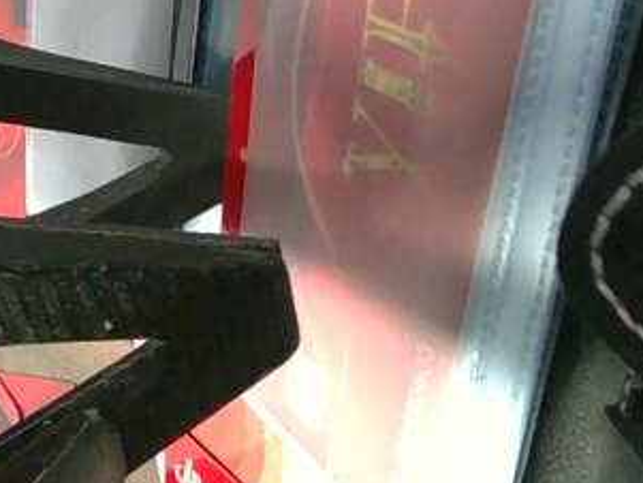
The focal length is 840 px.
Input: Is pixel [182, 377] in front of pixel [272, 189], as seen from the camera? Yes or no?
Output: Yes
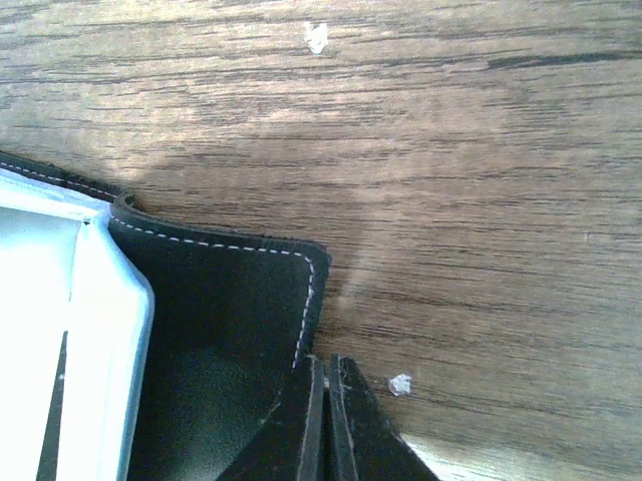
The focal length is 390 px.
Input: Is pixel [81, 273] in front of pixel [414, 100], as seen from the camera? Yes or no?
Output: No
